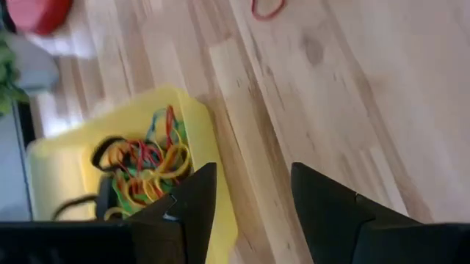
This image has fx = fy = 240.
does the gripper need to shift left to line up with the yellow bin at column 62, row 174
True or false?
True
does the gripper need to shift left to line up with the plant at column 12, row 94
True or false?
True
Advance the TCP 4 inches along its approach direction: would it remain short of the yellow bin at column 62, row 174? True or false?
True
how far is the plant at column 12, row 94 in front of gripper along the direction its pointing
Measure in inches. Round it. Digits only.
9
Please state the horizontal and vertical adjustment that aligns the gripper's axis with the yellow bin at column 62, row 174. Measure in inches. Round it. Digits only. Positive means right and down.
[-10, 5]
